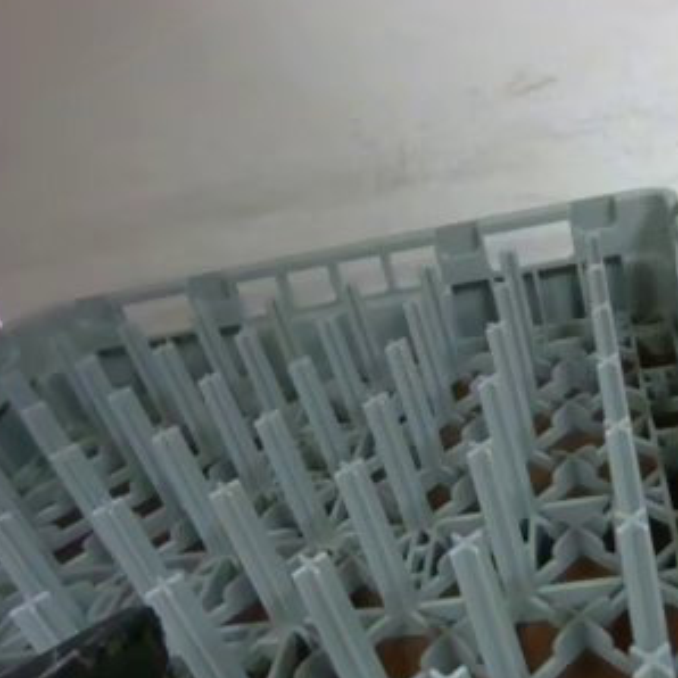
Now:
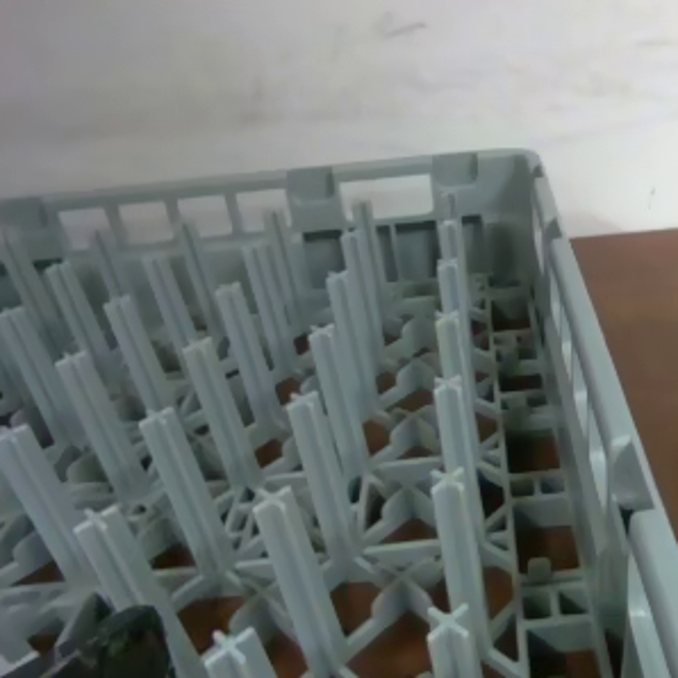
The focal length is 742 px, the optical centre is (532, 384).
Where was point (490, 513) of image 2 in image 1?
[659, 550]
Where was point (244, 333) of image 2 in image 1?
[411, 384]
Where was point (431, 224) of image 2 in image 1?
[572, 267]
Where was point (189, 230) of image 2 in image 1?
[352, 291]
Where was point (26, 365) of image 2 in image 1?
[223, 423]
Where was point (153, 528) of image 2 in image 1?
[342, 571]
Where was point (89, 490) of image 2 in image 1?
[282, 536]
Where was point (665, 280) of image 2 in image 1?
out of view
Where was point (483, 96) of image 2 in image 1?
[615, 140]
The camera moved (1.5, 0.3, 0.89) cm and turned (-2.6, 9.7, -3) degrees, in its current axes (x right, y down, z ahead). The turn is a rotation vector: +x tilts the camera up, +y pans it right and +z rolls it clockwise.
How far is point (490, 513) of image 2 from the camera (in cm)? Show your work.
Same point in image 1: (659, 550)
Lens distortion: small
Corrected for the turn = (659, 550) rotated by (2.6, -9.7, 3) degrees = (524, 516)
Parallax in x = 524 - 490 = 34 px
Pixels from centre = 524 - 532 = -8 px
Depth = (focal length · move right - pixels from centre · move ahead) / parallax = (742 · 1.5 - (-8) · 0.89) / 34 = (1113 - (-7.12)) / 34 = 1120.12 / 34 = 32.9 cm
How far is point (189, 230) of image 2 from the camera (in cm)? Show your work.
Same point in image 1: (352, 291)
Lens distortion: small
Corrected for the turn = (352, 291) rotated by (2.6, -9.7, 3) degrees = (217, 237)
Parallax in x = 217 - 189 = 28 px
Pixels from centre = 217 - 532 = -315 px
Depth = (focal length · move right - pixels from centre · move ahead) / parallax = (742 · 1.5 - (-315) · 0.89) / 28 = (1113 - (-280.35)) / 28 = 1393.35 / 28 = 49.8 cm
